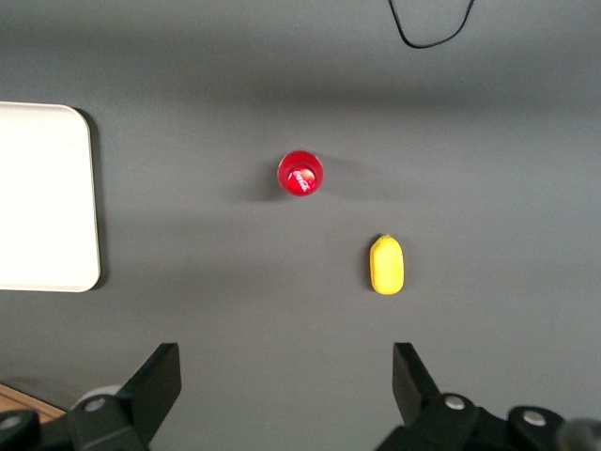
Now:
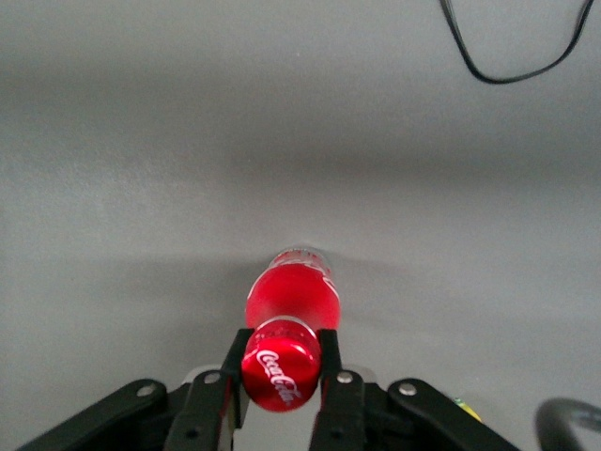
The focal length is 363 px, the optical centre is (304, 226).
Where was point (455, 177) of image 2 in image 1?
[391, 106]
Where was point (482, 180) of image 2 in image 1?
[406, 109]
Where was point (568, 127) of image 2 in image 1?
[458, 76]
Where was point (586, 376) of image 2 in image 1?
[458, 224]
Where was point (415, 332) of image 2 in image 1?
[365, 199]
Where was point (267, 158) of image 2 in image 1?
[278, 93]
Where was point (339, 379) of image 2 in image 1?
on the gripper
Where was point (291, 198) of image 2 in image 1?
[293, 118]
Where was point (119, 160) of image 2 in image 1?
[185, 92]
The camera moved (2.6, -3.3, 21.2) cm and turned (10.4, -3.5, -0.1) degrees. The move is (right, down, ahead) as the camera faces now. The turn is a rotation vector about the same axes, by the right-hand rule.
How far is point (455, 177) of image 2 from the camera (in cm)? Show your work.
Match in image 1: (391, 106)
Lens distortion: small
Without the rotation = (391, 106) rotated by (-10.4, 3.5, 0.1) degrees = (411, 175)
Disparity in x = 411 - 455 = -44 px
Pixels from centre = 411 - 304 = 107 px
Depth = (focal length × move right - pixels from centre × move ahead) / disparity = (363 × 2.6 - 107 × 21.2) / (-44) = (943.8 - 2268.4) / (-44) = -1324.6 / (-44) = 30.1 cm
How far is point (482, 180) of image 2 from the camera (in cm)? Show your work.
Match in image 1: (406, 109)
Lens distortion: small
Without the rotation = (406, 109) rotated by (-10.4, 3.5, 0.1) degrees = (426, 177)
Disparity in x = 426 - 482 = -56 px
Pixels from centre = 426 - 304 = 122 px
Depth = (focal length × move right - pixels from centre × move ahead) / disparity = (363 × 2.6 - 122 × 21.2) / (-56) = (943.8 - 2586.4) / (-56) = -1642.6 / (-56) = 29.3 cm
